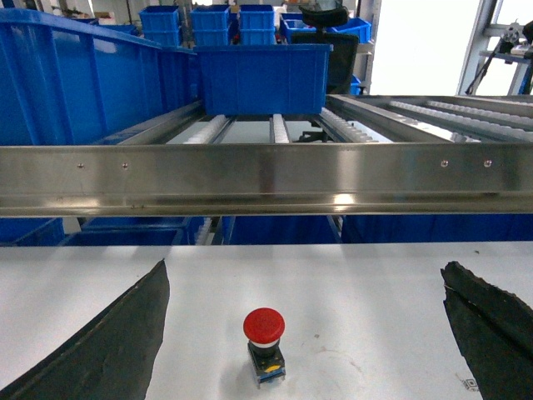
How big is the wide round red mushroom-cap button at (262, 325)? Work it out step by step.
Real size ≈ 3.7 cm
Edges: (243, 325), (284, 325)
Size in pixels = 284 - 243 = 41 px
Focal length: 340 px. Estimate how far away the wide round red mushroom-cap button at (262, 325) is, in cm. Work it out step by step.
Depth = focal length · real size / size in pixels = 340 · 3.7 / 41 = 30.7 cm
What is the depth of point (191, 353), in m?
0.363
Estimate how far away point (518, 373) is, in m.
0.074
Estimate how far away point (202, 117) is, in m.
0.908
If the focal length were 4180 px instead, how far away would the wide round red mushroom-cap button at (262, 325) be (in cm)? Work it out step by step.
Depth = focal length · real size / size in pixels = 4180 · 3.7 / 41 = 377.2 cm
